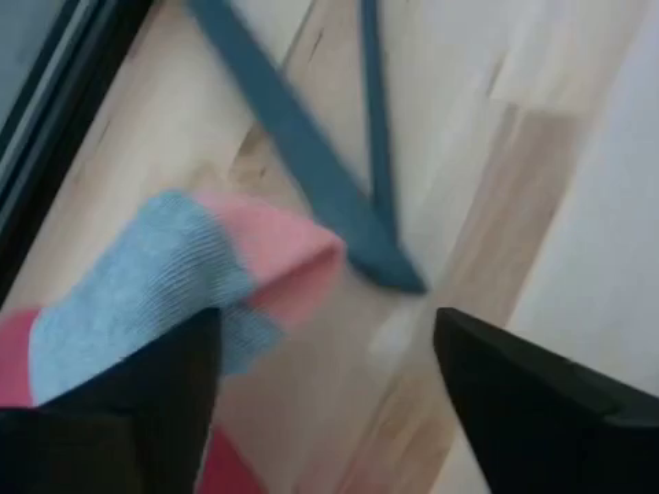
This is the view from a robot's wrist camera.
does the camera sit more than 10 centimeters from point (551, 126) Yes.
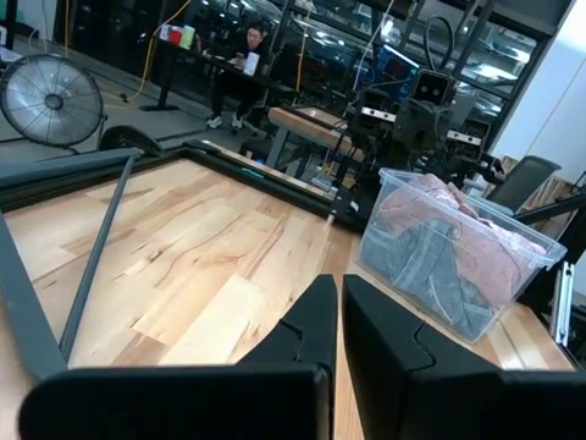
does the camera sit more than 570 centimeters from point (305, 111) No.
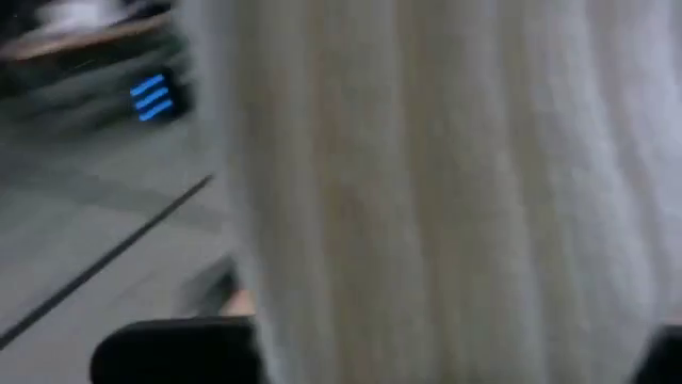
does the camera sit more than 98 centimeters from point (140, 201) Yes.
